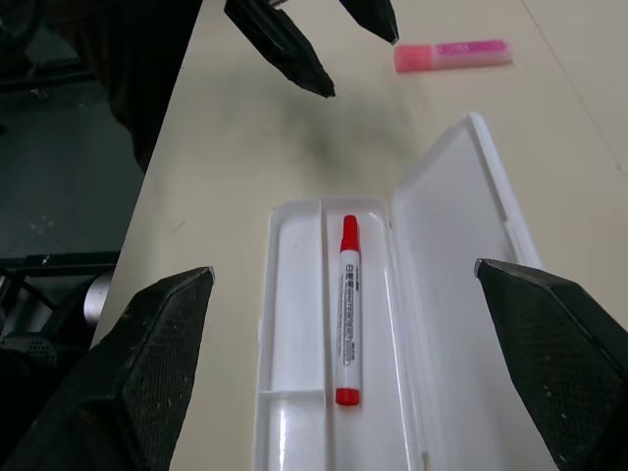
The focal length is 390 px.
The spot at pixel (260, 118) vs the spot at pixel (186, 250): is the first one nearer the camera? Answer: No
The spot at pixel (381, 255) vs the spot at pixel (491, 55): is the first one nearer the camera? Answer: Yes
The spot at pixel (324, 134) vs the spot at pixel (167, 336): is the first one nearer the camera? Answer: No
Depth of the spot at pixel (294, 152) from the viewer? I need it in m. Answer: 0.358 metres
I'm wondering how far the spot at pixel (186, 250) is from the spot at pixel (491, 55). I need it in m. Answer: 0.363 metres
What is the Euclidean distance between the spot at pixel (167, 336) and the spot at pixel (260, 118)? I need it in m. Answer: 0.347 metres
